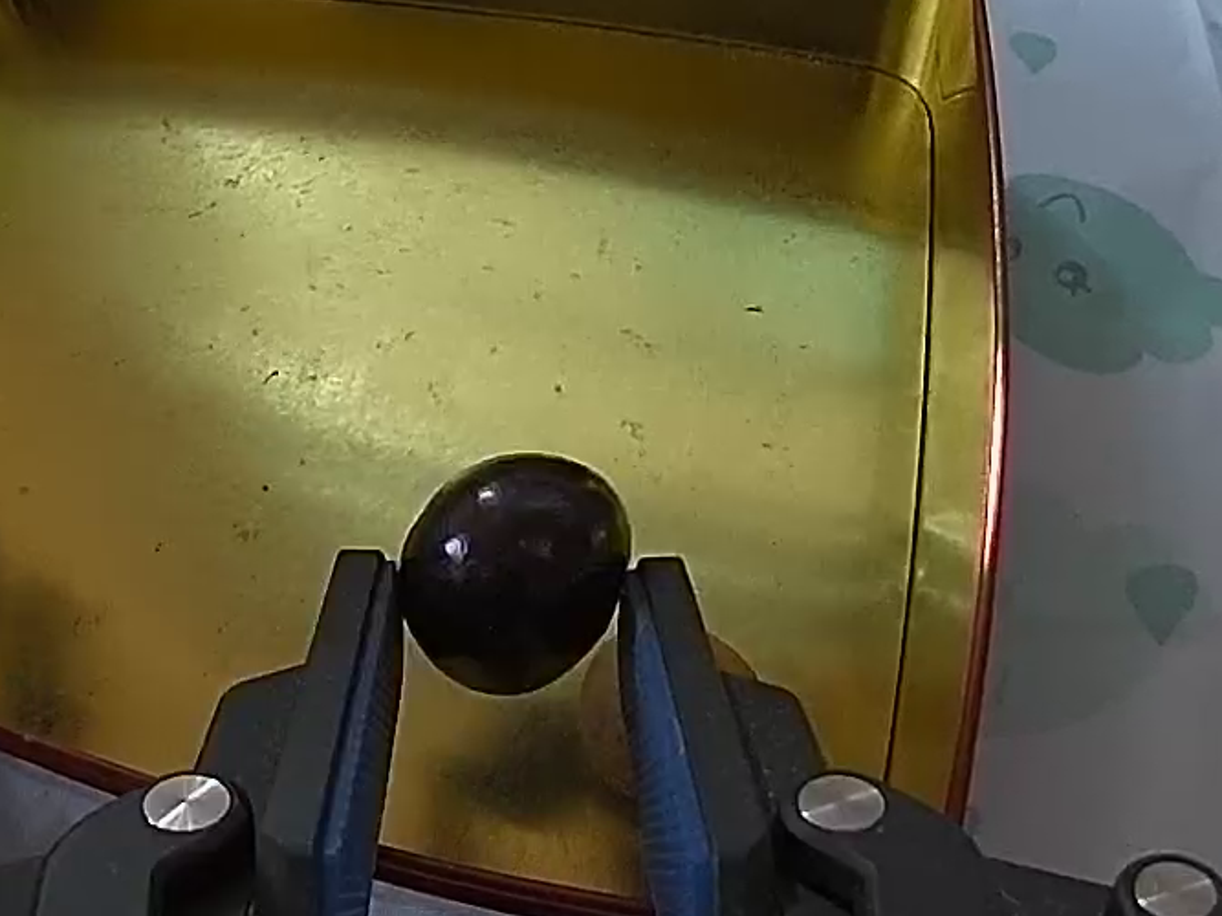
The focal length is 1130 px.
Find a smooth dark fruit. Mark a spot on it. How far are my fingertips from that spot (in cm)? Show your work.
Where the fingertips would meet: pixel (514, 613), depth ≈ 12.9 cm
Smooth dark fruit: pixel (512, 554), depth ≈ 11.2 cm
Ahead = object depth − fingertip depth = 11.2 − 12.9 = -1.7 cm
Right of the fingertips ≈ 0.0 cm
Down from the fingertips ≈ -1.1 cm
Total distance = √(ahead² + right² + down²) = √((-1.7)² + 0.0² + (-1.1)²) = 2.0 cm
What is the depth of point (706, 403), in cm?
18.5
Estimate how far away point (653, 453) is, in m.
0.180
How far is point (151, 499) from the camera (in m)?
0.180
